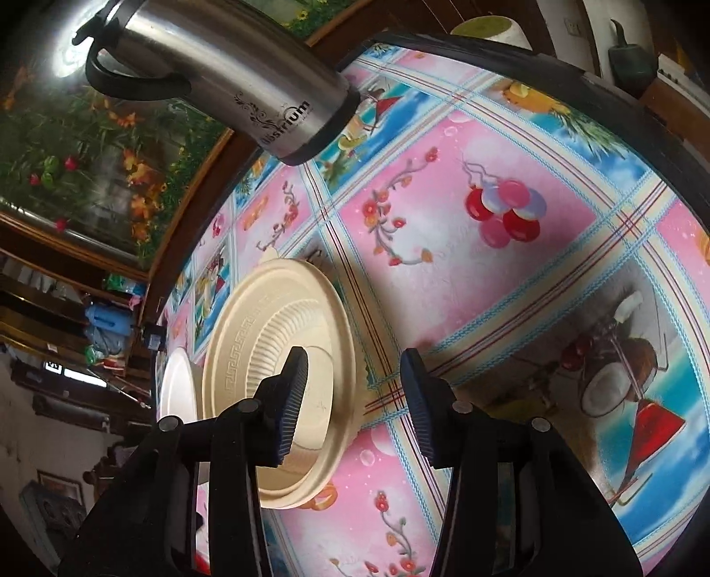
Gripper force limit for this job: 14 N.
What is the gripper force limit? The gripper force limit is 14 N.
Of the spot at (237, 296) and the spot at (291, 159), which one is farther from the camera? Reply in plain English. That would be the spot at (291, 159).
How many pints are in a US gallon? 8 US pints
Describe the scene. A black two-fingered gripper is over a table with a colourful checked cloth showing fruit, flowers and drinks. A cream bowl sits near the left finger, with a steel flask beyond it. Shelves with assorted items and a floral-patterned surface are in the background.
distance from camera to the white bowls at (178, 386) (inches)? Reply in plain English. About 9.7 inches from the camera.
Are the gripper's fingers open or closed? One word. Open
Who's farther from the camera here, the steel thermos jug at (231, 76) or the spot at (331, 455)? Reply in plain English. The steel thermos jug at (231, 76), by depth.
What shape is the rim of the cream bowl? The rim of the cream bowl is round.
